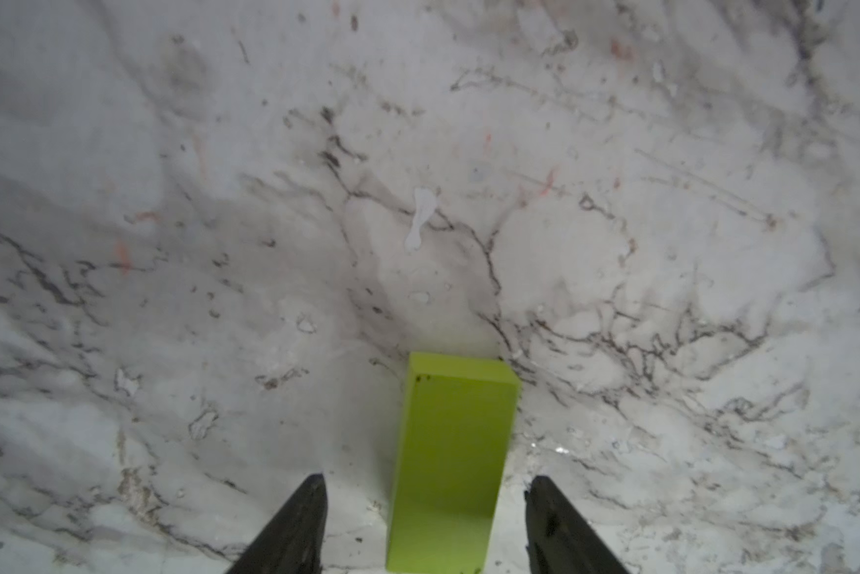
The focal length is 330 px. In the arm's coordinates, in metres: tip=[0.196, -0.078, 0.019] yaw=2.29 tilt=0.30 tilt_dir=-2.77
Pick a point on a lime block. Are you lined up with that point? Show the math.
Lime block: at (450, 461)
Where the gripper would land: (425, 488)
Error right in the image ≈ 0.006 m
Error up in the image ≈ 0.010 m
Image right, in the arm's axes = (cos(yaw), sin(yaw)) = (cos(2.29), sin(2.29)) = (-0.659, 0.752)
Image up, in the arm's axes = (-sin(yaw), cos(yaw)) = (-0.752, -0.659)
Move = error right × image right + error up × image up = 0.006 × (-0.659, 0.752) + 0.010 × (-0.752, -0.659) = (-0.011, -0.002) m
Target = tip + move = (0.196, -0.078) + (-0.011, -0.002) = (0.185, -0.080) m
Length of the move = √((-0.011)² + (-0.002)²) = 0.011 m
Lined up (within 0.02 m)? 0.011 < 0.02, so yes
